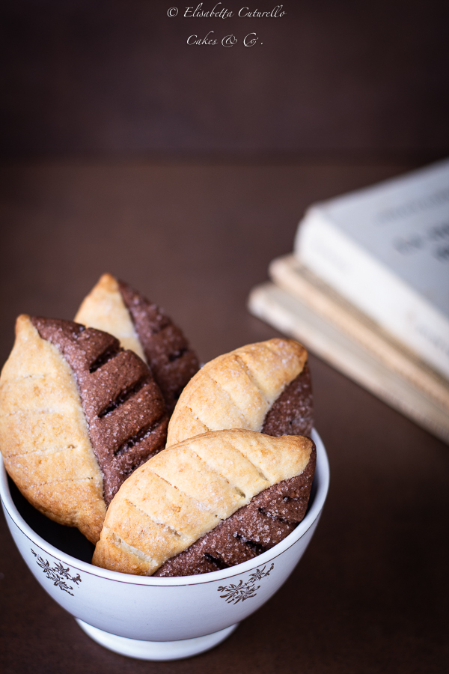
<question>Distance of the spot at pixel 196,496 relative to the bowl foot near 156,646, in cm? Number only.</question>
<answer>8.4</answer>
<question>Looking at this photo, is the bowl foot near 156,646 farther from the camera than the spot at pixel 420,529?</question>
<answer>No</answer>
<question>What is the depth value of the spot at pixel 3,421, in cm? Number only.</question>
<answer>32.1</answer>
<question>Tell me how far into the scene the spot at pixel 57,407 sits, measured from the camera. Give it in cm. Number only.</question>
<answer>32.0</answer>
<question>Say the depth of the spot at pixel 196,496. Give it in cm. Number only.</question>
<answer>29.8</answer>
